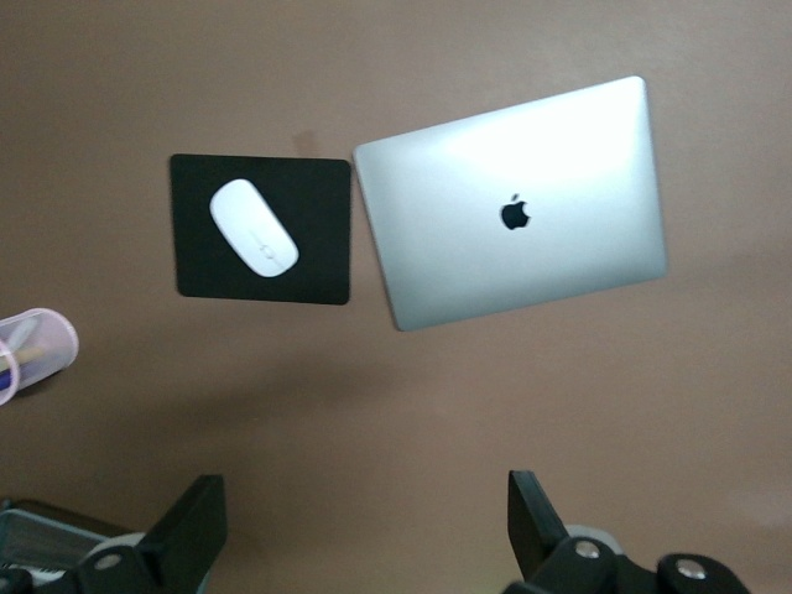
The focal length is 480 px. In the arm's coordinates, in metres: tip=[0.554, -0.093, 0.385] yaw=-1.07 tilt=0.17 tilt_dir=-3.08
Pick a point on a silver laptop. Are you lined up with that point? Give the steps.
Silver laptop: pixel (515, 207)
Spot straight below the gripper: (415, 275)
Gap right in the image ≈ 0.108 m
Gap up in the image ≈ 0.072 m
Image right, in the arm's axes = (cos(yaw), sin(yaw)) = (cos(-1.07), sin(-1.07)) = (0.480, -0.877)
Image up, in the arm's axes = (-sin(yaw), cos(yaw)) = (0.877, 0.480)
Move = gap right × image right + gap up × image up = 0.108 × (0.480, -0.877) + 0.072 × (0.877, 0.480) = (0.115, -0.060) m
Target = tip + move = (0.554, -0.093) + (0.115, -0.060) = (0.669, -0.153) m
Distance to move = √(0.115² + (-0.060)²) = 0.130 m
Lined up (within 0.02 m)? 0.130 ≥ 0.02, so no
